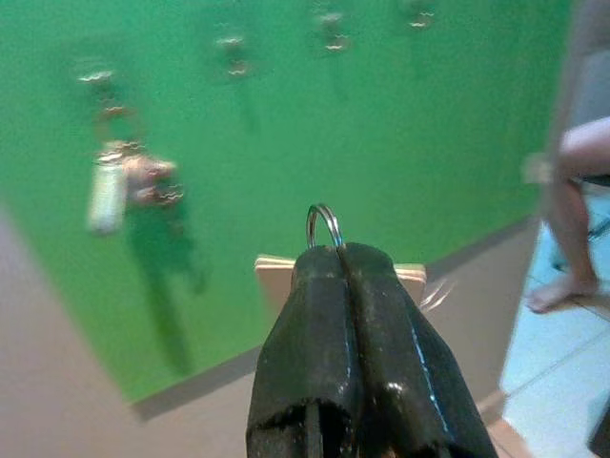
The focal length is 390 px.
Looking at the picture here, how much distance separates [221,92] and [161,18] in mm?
62

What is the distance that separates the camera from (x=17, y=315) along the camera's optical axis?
0.313m

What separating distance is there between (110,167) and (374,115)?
0.234 m

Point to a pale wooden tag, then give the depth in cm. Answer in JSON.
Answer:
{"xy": [276, 277], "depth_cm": 12.3}

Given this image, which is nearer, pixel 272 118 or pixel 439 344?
pixel 439 344

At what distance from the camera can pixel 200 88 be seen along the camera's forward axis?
0.959 ft

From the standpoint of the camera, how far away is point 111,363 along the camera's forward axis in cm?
36.0

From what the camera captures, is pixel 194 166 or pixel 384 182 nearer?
pixel 194 166

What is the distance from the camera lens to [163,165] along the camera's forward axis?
30.0 cm

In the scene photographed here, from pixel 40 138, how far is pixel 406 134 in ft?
1.035

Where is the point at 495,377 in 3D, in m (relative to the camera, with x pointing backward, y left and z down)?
(-0.832, -0.399, 0.317)

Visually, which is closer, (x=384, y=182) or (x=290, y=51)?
(x=290, y=51)

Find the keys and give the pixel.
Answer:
[324, 229]

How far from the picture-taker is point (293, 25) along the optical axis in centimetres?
30.4

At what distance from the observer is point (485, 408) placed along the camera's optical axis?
2.799 feet

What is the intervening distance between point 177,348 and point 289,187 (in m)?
0.195

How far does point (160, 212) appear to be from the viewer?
1.043 feet

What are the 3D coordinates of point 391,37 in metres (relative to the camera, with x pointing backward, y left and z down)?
(-0.346, -0.074, -0.171)

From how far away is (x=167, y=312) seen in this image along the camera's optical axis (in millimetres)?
363
